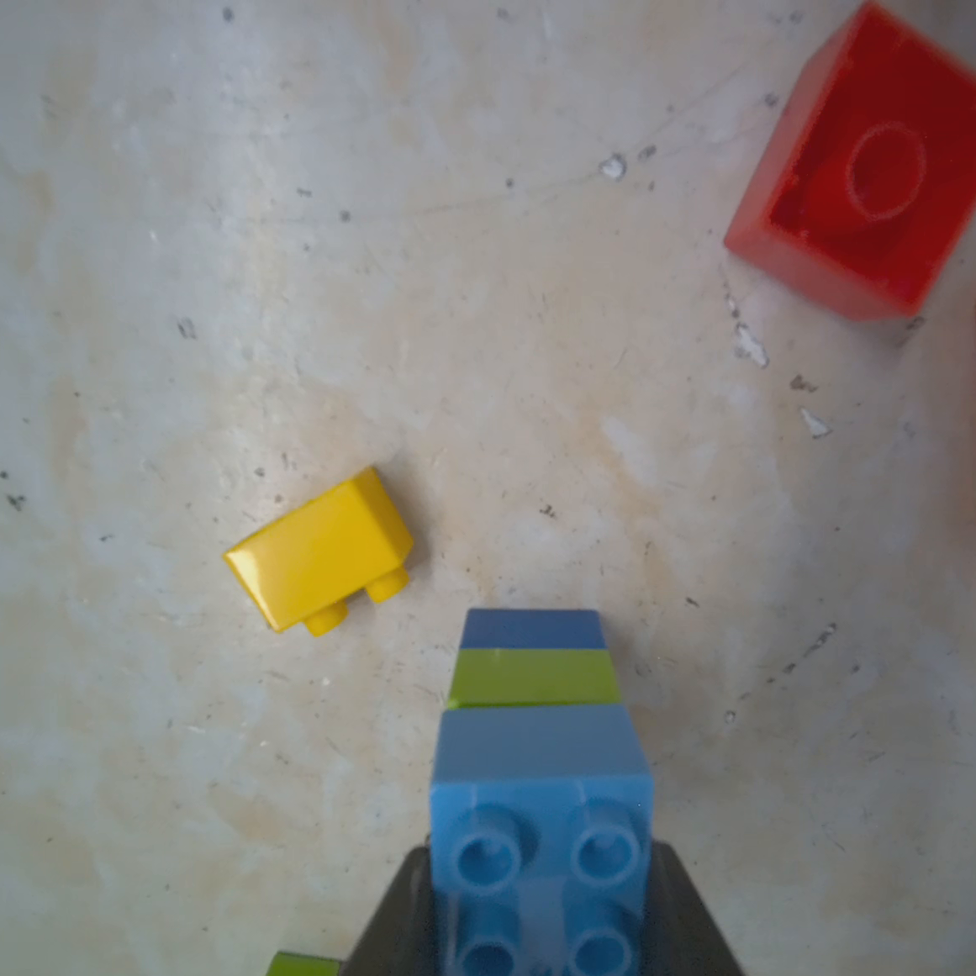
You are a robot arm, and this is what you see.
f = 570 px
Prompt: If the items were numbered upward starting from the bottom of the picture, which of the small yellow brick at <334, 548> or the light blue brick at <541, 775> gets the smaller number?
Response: the light blue brick

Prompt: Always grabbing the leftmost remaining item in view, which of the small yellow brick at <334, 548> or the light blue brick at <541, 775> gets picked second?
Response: the light blue brick

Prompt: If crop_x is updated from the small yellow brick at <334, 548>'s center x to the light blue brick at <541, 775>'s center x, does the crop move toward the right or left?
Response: right

